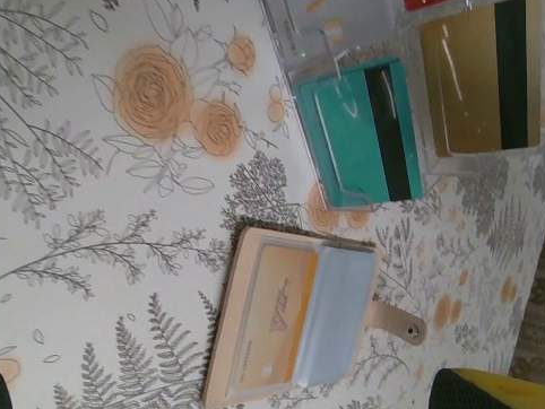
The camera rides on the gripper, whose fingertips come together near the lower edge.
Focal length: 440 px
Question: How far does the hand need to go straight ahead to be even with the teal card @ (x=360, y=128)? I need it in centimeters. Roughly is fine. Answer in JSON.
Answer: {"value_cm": 17}

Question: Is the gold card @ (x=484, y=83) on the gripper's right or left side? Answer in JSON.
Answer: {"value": "right"}

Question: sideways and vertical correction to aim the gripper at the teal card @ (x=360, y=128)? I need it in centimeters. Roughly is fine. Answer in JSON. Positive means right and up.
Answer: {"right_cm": 8, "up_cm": 2}

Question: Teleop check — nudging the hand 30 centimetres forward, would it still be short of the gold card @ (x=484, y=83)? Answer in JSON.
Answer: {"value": false}

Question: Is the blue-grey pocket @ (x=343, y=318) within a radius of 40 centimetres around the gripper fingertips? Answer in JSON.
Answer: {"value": true}

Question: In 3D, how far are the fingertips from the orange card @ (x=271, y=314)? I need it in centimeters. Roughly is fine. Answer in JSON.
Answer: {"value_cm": 17}

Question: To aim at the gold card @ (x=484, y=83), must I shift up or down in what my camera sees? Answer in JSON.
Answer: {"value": "up"}

